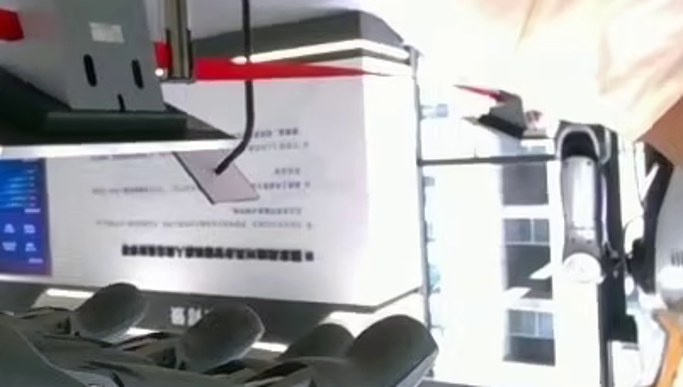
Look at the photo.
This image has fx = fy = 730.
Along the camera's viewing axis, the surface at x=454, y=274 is 6.04 m out.
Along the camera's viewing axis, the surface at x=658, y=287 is 1.70 m out.
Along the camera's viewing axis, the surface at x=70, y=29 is 1.00 m out.
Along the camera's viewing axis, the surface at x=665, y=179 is 1.70 m out.
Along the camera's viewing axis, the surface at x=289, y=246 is 5.46 m out.
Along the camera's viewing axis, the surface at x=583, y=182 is 1.80 m out.
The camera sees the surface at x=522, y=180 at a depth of 5.81 m.
